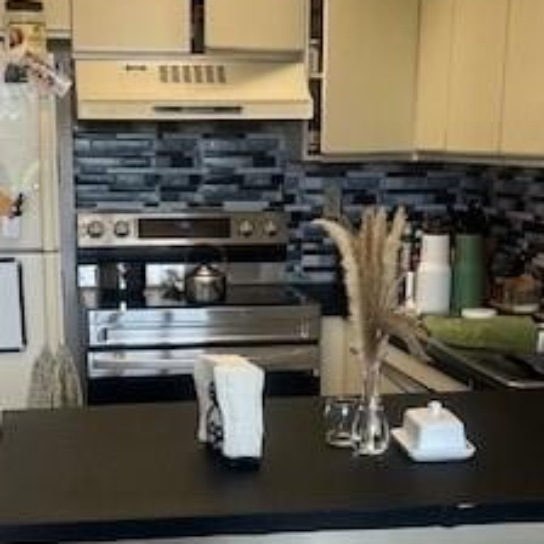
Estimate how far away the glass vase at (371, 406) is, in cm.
187.3
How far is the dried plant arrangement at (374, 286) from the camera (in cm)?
170.3
